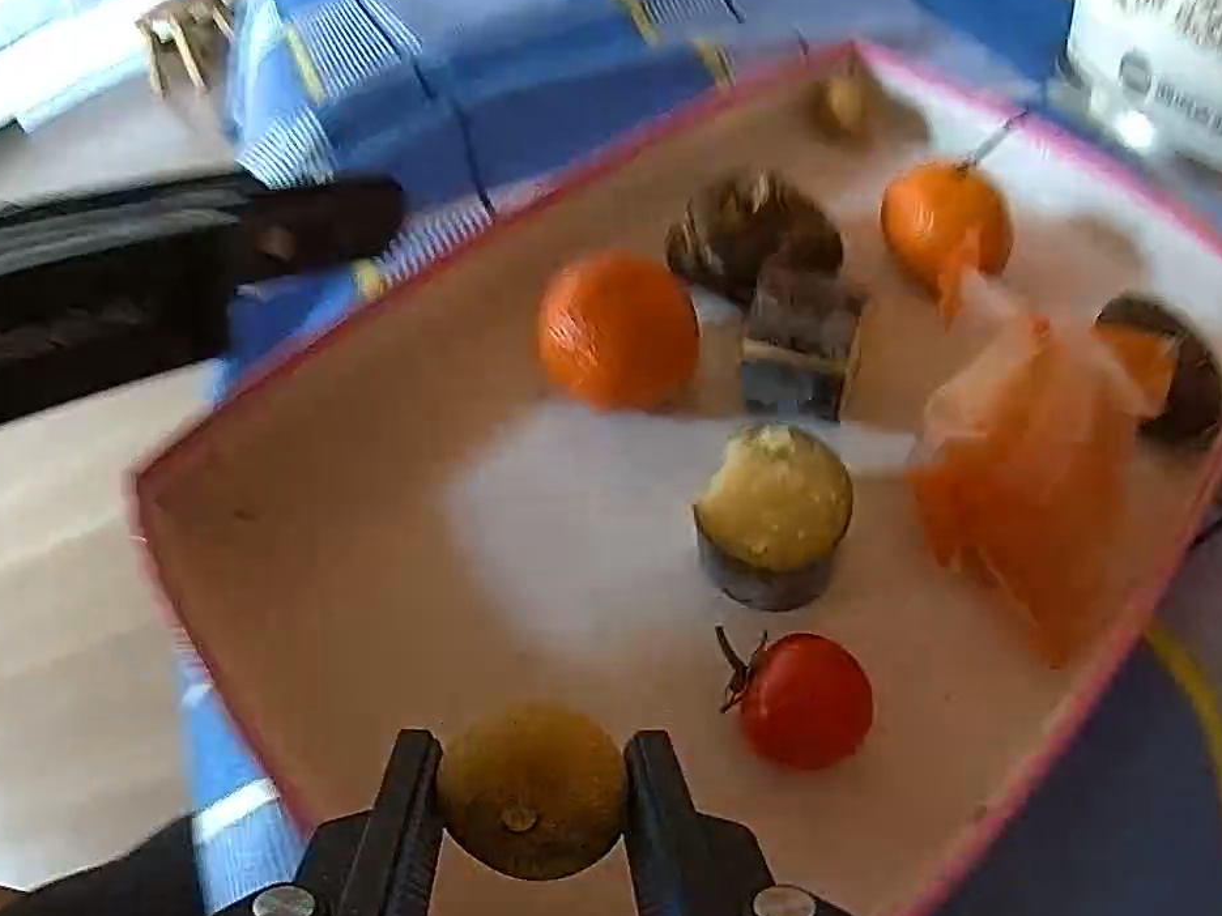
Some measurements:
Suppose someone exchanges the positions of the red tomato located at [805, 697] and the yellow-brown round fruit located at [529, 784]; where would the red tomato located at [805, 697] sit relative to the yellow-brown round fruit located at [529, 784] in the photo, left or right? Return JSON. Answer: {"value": "left"}
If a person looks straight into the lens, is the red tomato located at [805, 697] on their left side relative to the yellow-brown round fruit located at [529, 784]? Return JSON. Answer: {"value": "yes"}
